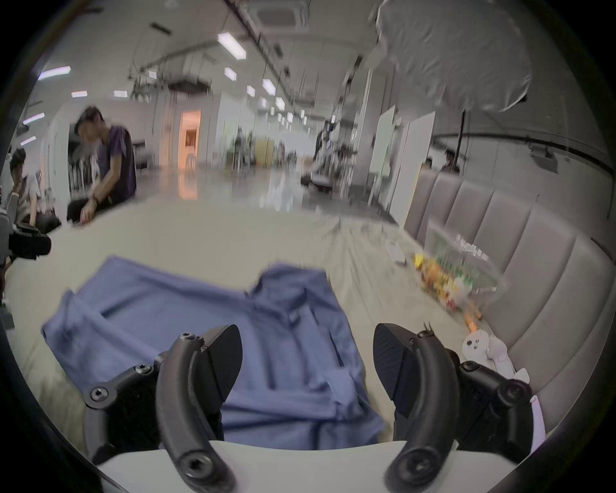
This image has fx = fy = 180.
**Which is nearer to us in this shot, the point at (359, 231) or the point at (232, 102)?**
the point at (359, 231)

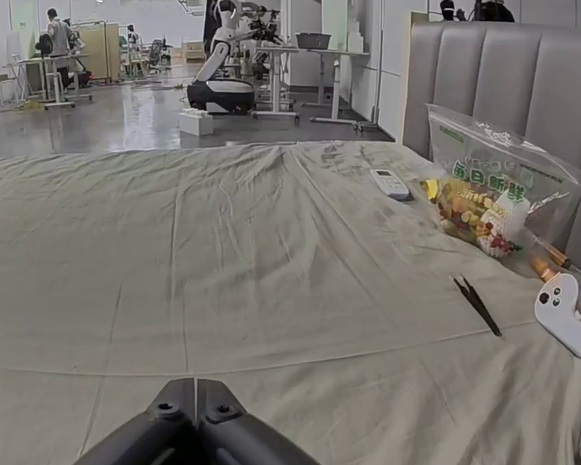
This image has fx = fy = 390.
**Which is nearer to us in this shot, the point at (26, 9) or the point at (7, 288)?**
the point at (7, 288)

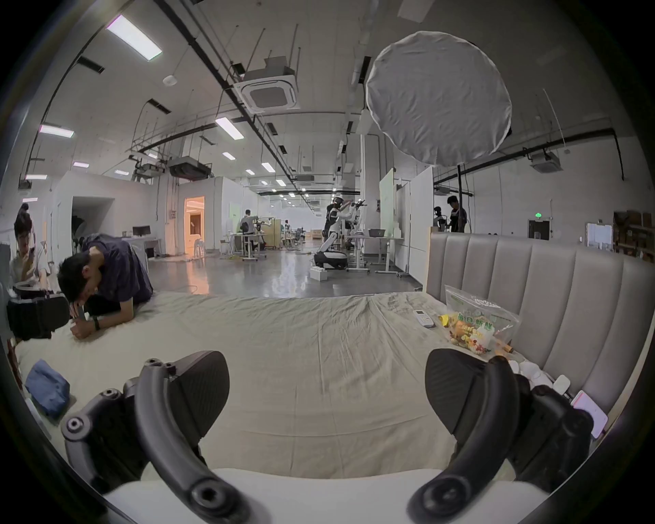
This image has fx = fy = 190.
**Which is nearer to us in this shot, the point at (419, 151) or the point at (243, 230)?**
the point at (419, 151)

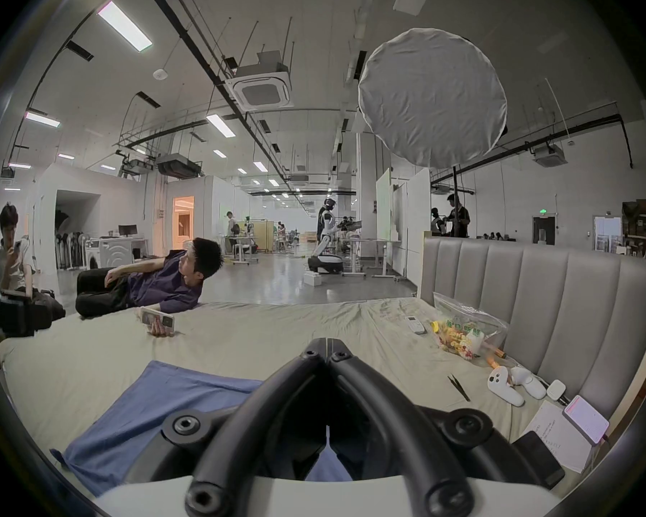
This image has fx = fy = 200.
**Which is nearer to us in this shot, the point at (304, 335) or the point at (412, 388)?**
the point at (412, 388)

